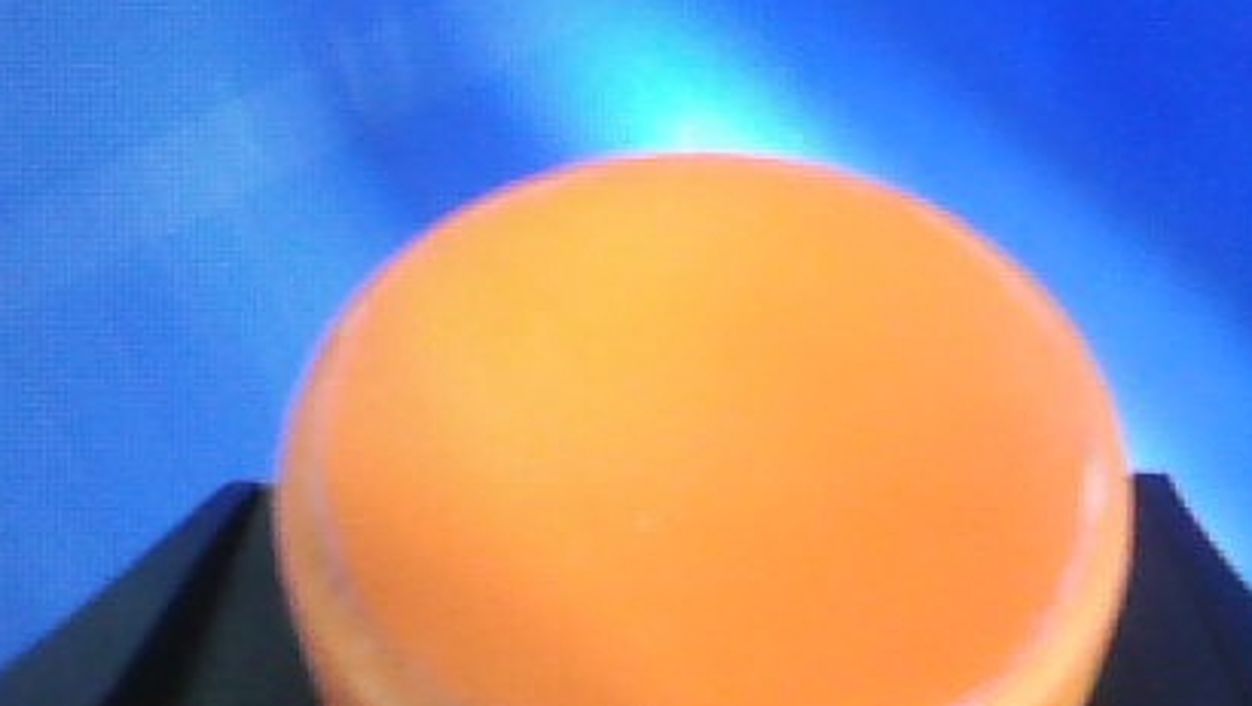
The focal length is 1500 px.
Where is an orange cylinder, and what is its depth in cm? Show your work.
Position in the image: (706, 459)
Edge pixels: (279, 551), (1131, 551)
Apparent size = 1131 - 279 = 852 px
True size ≈ 4.5 cm
Depth = focal length * true size / apparent size = 1500 * 4.5 / 852 = 7.9 cm
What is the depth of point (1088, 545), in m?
0.078
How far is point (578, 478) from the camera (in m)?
0.081
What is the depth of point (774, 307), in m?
0.090
